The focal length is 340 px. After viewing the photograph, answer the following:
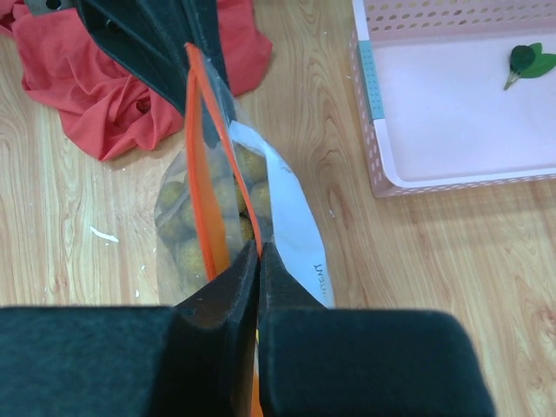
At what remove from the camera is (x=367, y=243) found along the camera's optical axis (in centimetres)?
36.2

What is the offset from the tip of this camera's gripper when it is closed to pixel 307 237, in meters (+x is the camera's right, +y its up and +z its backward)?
(0.022, 0.004, -0.014)

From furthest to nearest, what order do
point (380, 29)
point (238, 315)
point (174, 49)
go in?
point (380, 29), point (174, 49), point (238, 315)

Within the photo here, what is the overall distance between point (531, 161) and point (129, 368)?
1.547ft

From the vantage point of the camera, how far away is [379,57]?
40.2 cm

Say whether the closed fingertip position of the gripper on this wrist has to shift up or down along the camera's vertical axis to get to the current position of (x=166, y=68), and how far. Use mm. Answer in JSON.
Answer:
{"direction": "up", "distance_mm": 80}

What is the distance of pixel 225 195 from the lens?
0.471 ft

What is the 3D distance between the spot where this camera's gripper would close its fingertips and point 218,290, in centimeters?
5.9

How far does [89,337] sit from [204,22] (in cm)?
12.5

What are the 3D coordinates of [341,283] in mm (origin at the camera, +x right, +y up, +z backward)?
(69, -81, -353)

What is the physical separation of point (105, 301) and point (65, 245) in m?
0.07

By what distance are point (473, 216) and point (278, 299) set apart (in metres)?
0.36

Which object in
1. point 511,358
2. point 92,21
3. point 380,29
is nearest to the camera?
point 92,21

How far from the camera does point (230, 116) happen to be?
0.474 ft

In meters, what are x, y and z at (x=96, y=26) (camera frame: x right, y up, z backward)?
(-0.081, 0.082, -0.152)

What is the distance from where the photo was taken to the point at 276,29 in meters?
0.41

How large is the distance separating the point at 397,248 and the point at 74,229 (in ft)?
1.13

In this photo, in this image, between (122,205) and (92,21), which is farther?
(122,205)

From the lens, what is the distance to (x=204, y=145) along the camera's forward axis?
13.8 cm

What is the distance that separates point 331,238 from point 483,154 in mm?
202

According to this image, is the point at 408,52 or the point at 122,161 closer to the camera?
the point at 122,161

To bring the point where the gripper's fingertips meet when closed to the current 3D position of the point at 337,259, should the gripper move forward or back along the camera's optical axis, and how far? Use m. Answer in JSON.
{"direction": "forward", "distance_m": 0.209}

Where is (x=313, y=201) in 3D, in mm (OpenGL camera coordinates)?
(41, 6, -369)

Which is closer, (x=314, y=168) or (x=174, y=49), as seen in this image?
(x=174, y=49)

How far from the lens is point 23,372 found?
30 millimetres

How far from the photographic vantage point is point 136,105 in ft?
1.17

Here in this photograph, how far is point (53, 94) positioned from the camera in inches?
14.38
